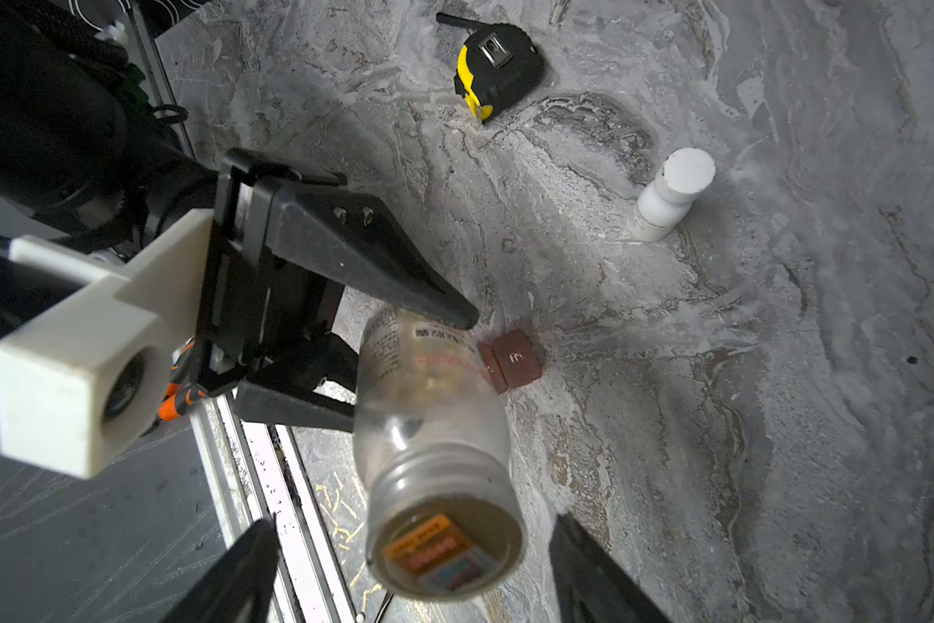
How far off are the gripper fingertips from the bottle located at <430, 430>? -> 2.5 cm
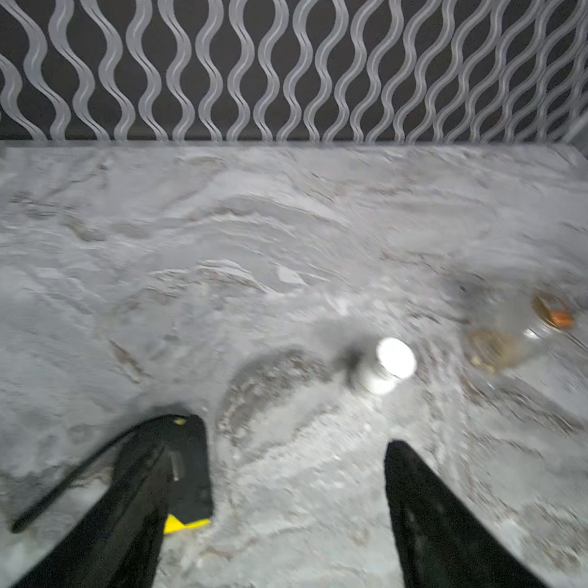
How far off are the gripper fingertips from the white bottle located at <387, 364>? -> 19.1 cm
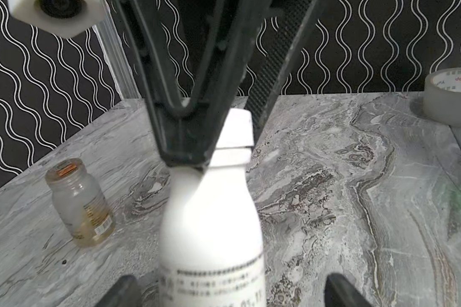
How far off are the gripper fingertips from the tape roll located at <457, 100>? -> 43.3 cm
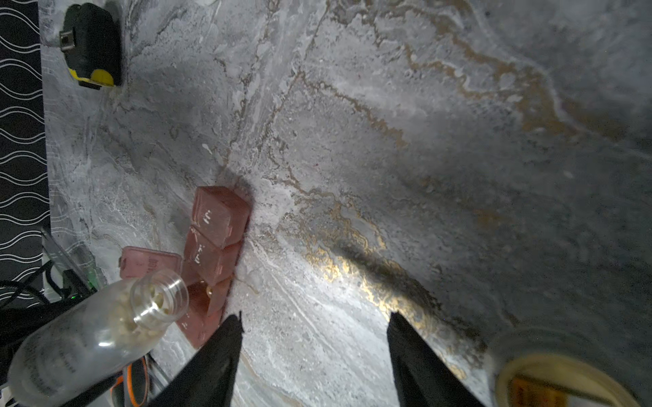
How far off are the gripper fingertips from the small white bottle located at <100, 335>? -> 13.4 cm
